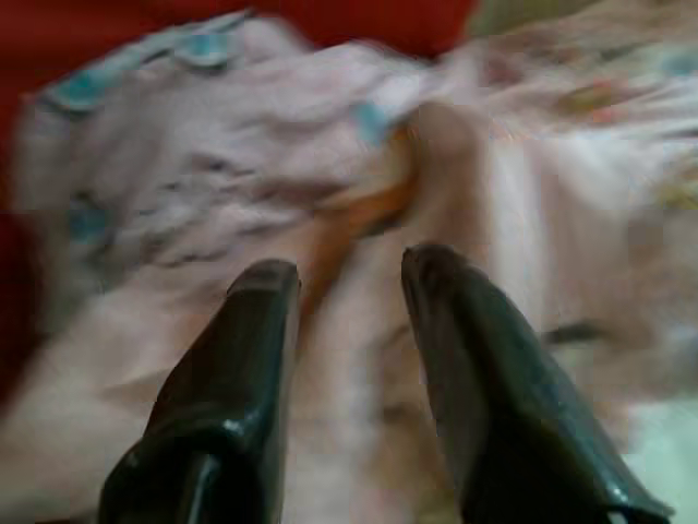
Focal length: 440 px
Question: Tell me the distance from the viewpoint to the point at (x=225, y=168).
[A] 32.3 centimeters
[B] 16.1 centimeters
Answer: [A]

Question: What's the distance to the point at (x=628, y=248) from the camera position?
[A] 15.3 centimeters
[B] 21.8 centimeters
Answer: [B]

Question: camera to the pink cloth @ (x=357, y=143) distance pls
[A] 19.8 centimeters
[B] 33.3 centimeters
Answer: [B]

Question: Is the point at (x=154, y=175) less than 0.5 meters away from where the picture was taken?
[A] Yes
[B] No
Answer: [A]

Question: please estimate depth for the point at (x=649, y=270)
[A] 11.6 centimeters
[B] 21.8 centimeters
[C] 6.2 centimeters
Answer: [B]

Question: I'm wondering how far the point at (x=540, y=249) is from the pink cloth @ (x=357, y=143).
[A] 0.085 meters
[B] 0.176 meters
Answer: [B]

